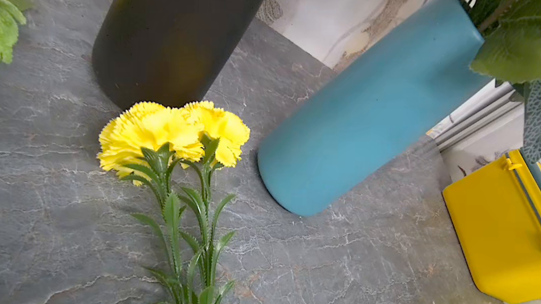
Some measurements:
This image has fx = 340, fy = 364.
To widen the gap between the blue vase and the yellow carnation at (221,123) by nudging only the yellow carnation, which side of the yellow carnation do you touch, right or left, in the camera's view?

Right.

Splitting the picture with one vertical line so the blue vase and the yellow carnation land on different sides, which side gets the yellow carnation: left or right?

Left.

